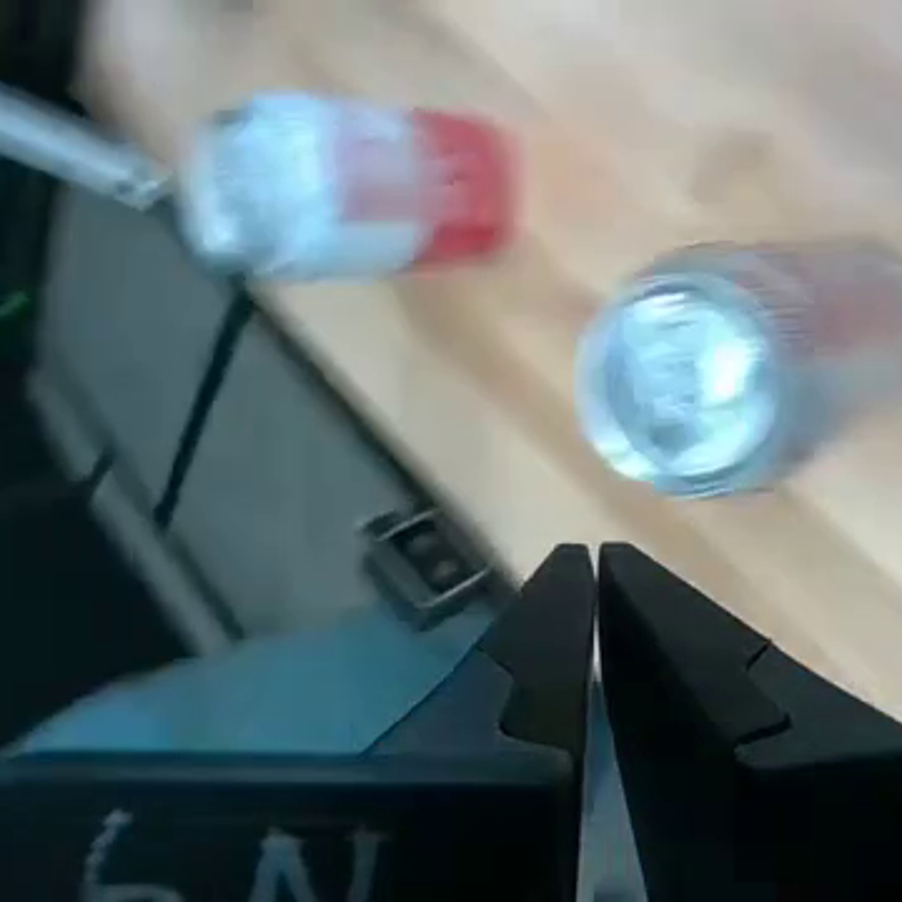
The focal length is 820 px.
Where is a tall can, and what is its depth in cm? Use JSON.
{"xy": [342, 189], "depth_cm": 27.6}
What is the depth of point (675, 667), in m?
0.070
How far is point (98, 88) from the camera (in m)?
0.541
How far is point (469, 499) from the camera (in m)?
0.412
